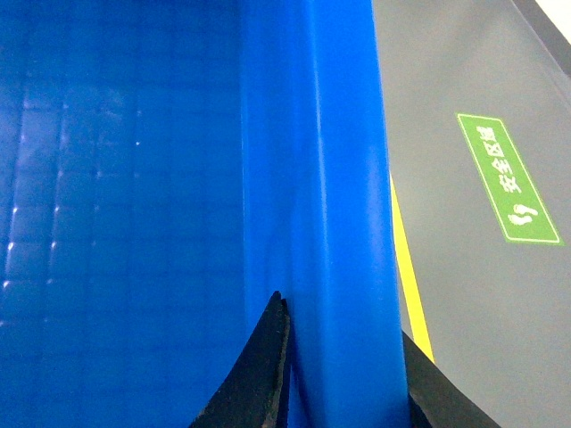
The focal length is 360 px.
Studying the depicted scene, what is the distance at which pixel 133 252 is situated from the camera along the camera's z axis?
0.688 feet

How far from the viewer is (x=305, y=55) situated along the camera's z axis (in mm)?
76

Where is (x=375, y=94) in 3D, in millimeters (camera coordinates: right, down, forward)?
(17, -26, 73)

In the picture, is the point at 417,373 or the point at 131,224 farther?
the point at 131,224

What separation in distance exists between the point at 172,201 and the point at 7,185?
93 millimetres

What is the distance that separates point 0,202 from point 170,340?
125 millimetres

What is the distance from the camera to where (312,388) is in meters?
0.07

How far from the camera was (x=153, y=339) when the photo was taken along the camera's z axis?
20.2 cm

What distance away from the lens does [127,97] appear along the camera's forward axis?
22.7cm

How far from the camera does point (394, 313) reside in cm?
6.6

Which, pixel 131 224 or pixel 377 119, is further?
pixel 131 224

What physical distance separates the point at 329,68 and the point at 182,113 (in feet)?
0.59

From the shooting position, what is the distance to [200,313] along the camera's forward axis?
210 mm

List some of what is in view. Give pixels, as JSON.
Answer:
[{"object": "green floor sign", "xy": [509, 177]}]

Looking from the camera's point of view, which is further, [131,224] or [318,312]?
[131,224]

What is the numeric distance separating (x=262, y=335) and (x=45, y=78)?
0.24 m

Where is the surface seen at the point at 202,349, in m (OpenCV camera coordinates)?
(-0.051, 0.075, 0.206)

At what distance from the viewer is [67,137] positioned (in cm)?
21.6
